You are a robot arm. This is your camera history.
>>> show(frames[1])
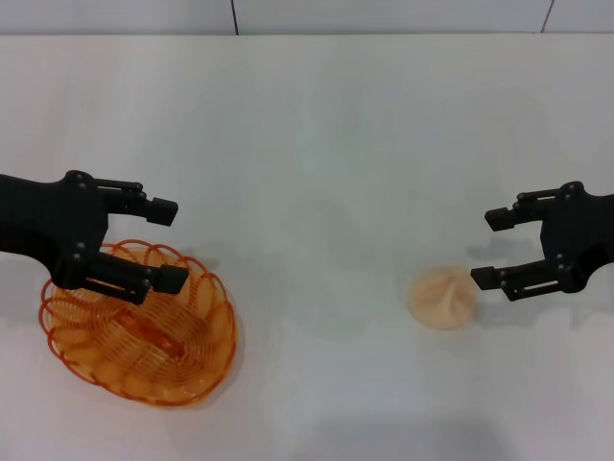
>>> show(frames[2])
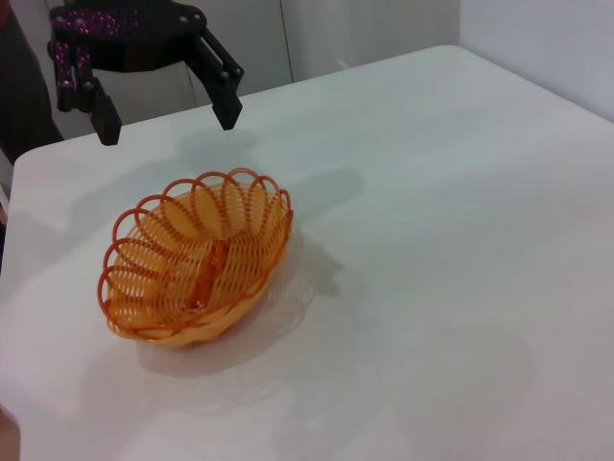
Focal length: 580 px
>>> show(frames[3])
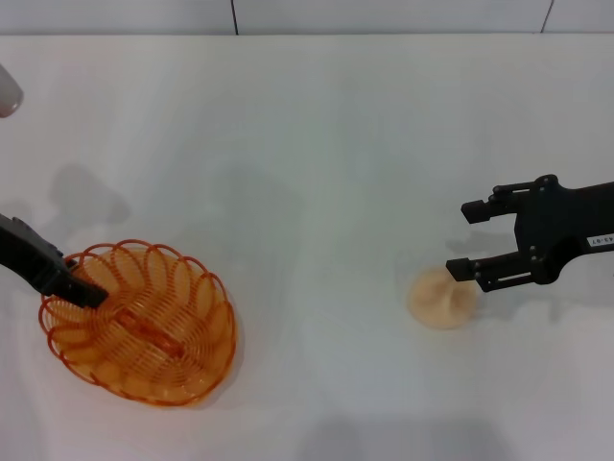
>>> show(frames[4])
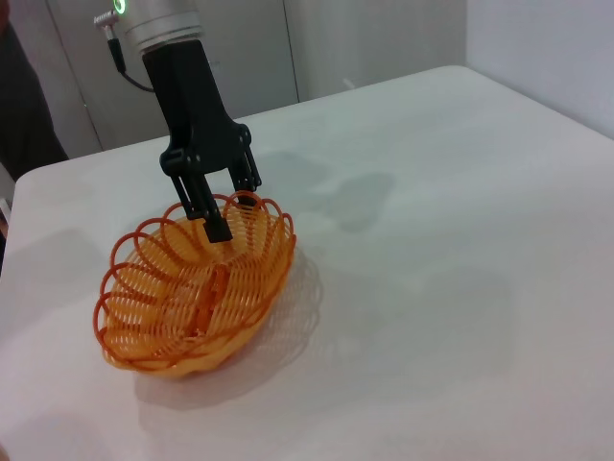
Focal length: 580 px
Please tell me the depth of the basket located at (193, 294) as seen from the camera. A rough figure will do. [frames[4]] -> 43 centimetres
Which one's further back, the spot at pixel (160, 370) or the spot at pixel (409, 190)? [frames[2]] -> the spot at pixel (409, 190)
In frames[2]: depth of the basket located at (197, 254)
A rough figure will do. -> 48 centimetres
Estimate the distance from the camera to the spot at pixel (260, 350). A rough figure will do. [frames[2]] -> 41 centimetres
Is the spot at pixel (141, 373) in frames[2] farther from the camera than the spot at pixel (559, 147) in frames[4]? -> no
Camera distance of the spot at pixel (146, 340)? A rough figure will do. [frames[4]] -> 40 centimetres
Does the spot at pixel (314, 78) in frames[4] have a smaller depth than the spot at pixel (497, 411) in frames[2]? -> no
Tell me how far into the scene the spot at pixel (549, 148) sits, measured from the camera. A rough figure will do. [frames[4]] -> 63 centimetres
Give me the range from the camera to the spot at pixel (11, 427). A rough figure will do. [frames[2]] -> 38 centimetres
